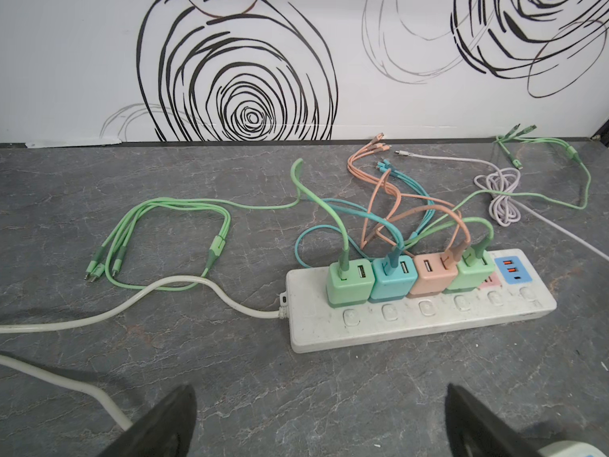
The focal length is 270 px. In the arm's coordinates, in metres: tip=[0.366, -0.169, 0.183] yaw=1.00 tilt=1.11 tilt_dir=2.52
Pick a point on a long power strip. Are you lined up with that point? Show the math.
Long power strip: at (417, 324)
Where the gripper would land, going straight down: (299, 434)
Error right in the picture: about 0.116 m
Error up in the picture: about 0.085 m
Picture right, in the arm's axes = (cos(yaw), sin(yaw)) = (cos(1.00), sin(1.00)) = (0.540, 0.841)
Picture up, in the arm's axes = (-sin(yaw), cos(yaw)) = (-0.841, 0.540)
Move = error right * picture right + error up * picture up = 0.116 * (0.540, 0.841) + 0.085 * (-0.841, 0.540) = (-0.009, 0.143) m
New position = tip + move = (0.366, -0.169) + (-0.009, 0.143) = (0.357, -0.026) m
Length of the move = sqrt((-0.009)^2 + 0.143^2) = 0.143 m
Lined up (within 0.02 m)? 0.143 >= 0.02, so no
